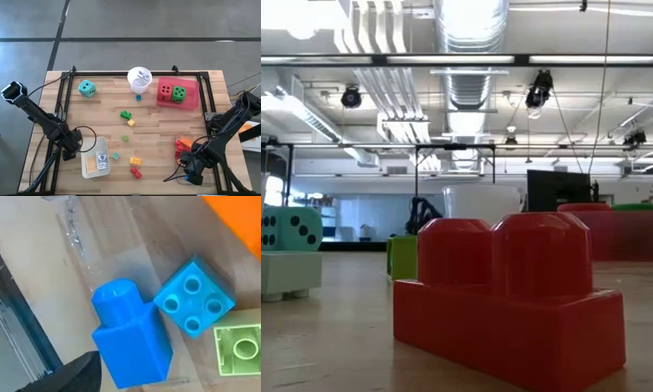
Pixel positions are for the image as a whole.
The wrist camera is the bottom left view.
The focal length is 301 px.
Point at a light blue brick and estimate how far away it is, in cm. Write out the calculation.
Location: (193, 297)
Edges: (173, 276), (217, 320)
Span in pixels = √((217 - 173)² + (320 - 276)²) = 62 px
True span ≈ 3.3 cm
Distance = focal length × true span / span in pixels = 301 × 3.3 / 62 = 16.0 cm
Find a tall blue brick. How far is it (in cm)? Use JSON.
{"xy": [129, 341], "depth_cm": 16.6}
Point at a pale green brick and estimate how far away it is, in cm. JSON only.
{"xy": [245, 349], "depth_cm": 16.7}
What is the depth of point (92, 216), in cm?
17.3
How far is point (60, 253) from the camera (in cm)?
18.7
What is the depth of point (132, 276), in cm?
18.5
